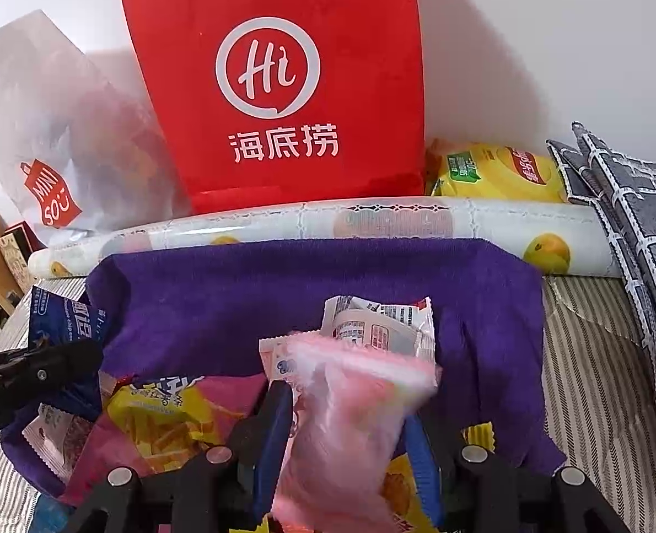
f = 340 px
<question>Compute the depth of point (618, 299) in camera coordinates.</question>
<answer>19.8 cm</answer>
<question>Has point (524, 279) got more than 30 cm of space between it and the camera? (Y/N)</question>
<answer>N</answer>
<question>Point (295, 299) vs point (466, 365): how much deeper into the scene is the first?</question>
<answer>6.6 cm</answer>
<question>At what distance from the camera does point (444, 425) appear?</question>
<answer>8.6 cm</answer>
<question>Depth of point (319, 224) from the viewer?</question>
<answer>24.2 cm</answer>
<question>Depth reading at point (130, 187)?</question>
<answer>30.1 cm</answer>
<question>How much distance lies between point (130, 187) and point (295, 299), point to point?</question>
<answer>21.8 cm</answer>
